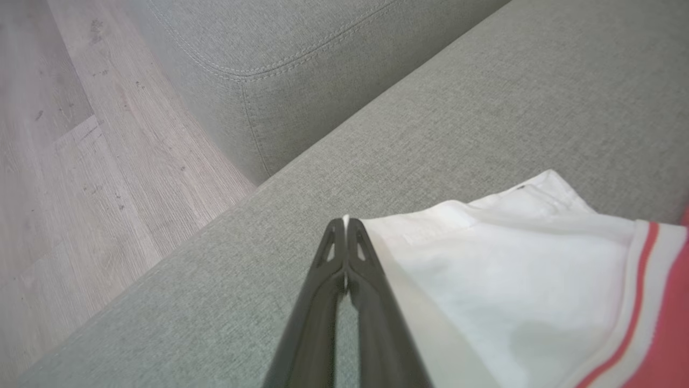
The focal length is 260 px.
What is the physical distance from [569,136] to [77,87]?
44.93 inches

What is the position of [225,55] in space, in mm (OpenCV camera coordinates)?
(-117, -148, 254)

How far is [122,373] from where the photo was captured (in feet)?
0.446

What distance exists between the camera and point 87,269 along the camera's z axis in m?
0.544

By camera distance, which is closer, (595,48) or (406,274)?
(406,274)

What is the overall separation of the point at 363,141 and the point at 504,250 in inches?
4.18

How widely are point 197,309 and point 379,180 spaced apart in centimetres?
12.7

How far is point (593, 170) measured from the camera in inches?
5.44

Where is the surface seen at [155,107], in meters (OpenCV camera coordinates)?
(-0.501, -0.260, 0.683)

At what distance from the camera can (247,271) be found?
0.147 meters

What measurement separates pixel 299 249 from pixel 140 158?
2.261 feet

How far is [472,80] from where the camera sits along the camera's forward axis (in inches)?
7.20

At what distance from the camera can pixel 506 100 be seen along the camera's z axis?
168mm

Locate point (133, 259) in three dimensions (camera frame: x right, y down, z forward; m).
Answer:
(-0.444, 0.114, 0.540)

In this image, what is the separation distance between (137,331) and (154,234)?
50.1 cm

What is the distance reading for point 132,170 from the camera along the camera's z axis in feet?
2.037

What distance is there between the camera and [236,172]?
596 millimetres

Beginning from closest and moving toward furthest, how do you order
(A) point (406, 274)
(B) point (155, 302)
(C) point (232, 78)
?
(A) point (406, 274), (B) point (155, 302), (C) point (232, 78)

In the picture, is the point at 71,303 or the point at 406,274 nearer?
the point at 406,274

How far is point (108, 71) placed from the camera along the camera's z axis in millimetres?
749

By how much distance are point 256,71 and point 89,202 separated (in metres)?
0.638

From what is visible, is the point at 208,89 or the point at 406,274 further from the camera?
the point at 208,89

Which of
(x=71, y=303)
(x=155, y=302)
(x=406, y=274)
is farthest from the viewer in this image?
(x=71, y=303)
